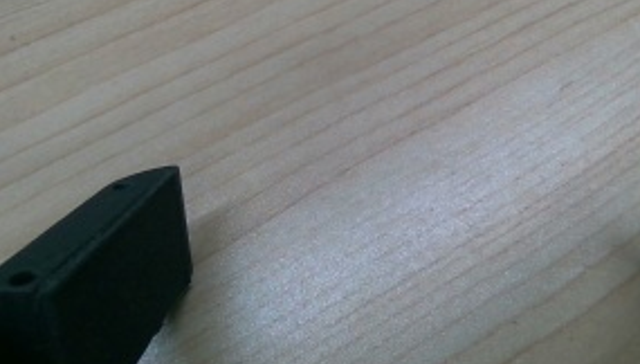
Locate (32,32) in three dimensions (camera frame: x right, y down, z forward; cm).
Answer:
(-7.5, -3.9, 13.3)

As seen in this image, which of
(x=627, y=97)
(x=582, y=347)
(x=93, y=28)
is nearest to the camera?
(x=582, y=347)

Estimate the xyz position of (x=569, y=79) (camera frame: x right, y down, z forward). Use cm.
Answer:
(6.1, -2.5, 11.4)

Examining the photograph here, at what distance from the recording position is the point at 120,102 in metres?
0.121

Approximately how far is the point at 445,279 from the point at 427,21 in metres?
0.068

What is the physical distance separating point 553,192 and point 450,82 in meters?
0.036

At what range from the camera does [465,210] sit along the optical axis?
0.339 ft

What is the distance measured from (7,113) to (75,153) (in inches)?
0.85

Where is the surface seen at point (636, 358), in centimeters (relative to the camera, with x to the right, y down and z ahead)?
(6.0, 3.3, 8.8)

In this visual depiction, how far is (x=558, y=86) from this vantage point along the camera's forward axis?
0.372 ft

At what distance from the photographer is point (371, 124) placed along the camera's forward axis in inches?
4.46

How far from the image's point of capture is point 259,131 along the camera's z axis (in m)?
0.115

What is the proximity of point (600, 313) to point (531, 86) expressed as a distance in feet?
0.177

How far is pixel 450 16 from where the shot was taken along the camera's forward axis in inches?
4.91

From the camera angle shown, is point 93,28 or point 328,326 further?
point 93,28

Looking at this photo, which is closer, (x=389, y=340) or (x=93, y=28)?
(x=389, y=340)

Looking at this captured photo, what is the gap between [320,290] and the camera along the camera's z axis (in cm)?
9.9

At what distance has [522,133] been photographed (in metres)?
0.110

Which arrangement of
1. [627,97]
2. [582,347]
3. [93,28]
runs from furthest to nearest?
1. [93,28]
2. [627,97]
3. [582,347]

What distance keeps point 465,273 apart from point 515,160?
0.029m

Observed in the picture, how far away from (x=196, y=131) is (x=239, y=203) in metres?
0.021

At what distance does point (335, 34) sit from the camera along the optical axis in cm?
12.5

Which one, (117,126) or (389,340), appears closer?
(389,340)
